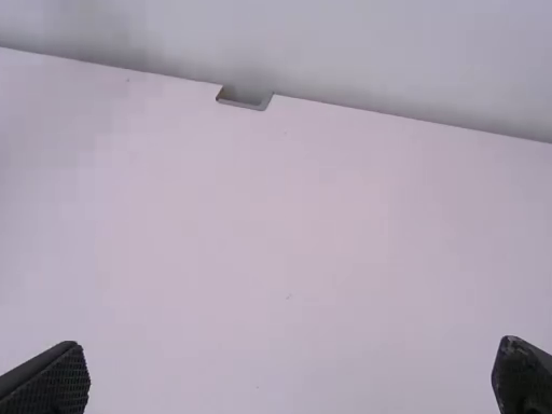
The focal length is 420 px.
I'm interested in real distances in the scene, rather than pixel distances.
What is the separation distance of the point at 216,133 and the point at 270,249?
0.163 m

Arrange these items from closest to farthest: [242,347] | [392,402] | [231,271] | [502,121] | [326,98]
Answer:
[392,402] → [242,347] → [231,271] → [502,121] → [326,98]

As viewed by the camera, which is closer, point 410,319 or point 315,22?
point 410,319

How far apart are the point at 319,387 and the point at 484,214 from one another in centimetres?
22.0

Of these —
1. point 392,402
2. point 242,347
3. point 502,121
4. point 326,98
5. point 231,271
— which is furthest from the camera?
point 326,98

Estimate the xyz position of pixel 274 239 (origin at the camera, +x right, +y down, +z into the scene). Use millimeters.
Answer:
(-1, 30, 390)

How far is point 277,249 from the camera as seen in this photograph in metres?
0.384

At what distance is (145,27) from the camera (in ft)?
1.704

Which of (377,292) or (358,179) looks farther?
(358,179)

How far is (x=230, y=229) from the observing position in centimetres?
40.0

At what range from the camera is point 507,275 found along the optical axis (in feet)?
1.157

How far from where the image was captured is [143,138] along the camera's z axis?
0.478m

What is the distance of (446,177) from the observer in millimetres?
416

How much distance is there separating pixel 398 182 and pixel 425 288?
113 millimetres

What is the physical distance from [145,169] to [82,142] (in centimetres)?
9.2

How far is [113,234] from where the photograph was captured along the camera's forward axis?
407 mm

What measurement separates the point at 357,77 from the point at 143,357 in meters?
0.359

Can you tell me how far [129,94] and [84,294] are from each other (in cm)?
26.5

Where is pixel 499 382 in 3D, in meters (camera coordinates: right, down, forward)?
(0.049, 0.039, 0.091)

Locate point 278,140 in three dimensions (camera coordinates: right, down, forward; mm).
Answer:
(3, -72, 461)

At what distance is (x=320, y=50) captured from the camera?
18.25 inches

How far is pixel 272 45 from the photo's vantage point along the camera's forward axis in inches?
18.93

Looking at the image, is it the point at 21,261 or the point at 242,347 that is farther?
the point at 21,261
